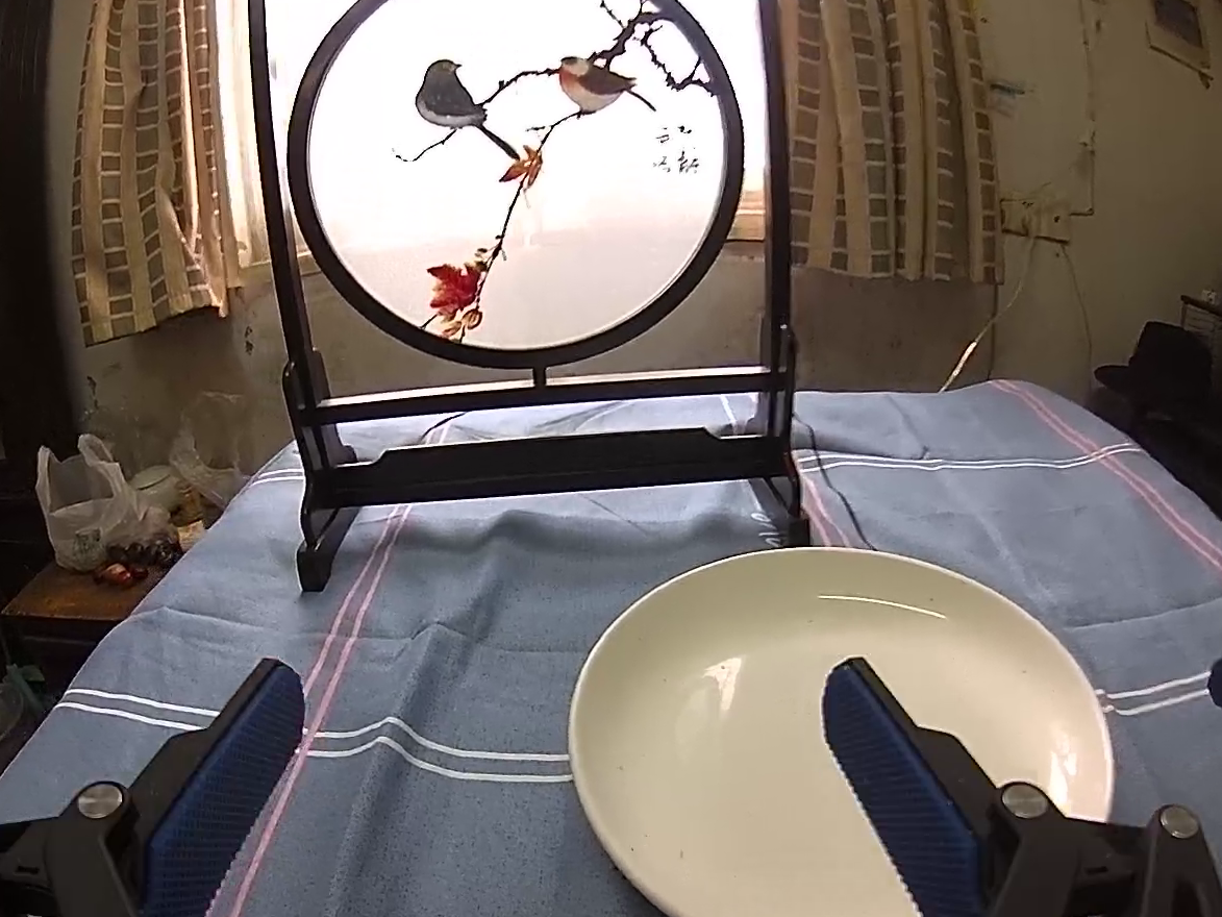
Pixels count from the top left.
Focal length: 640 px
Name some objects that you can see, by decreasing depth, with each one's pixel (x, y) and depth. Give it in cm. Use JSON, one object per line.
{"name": "white plastic bag", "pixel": [204, 454], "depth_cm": 119.0}
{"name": "white plastic bag", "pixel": [89, 504], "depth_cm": 92.1}

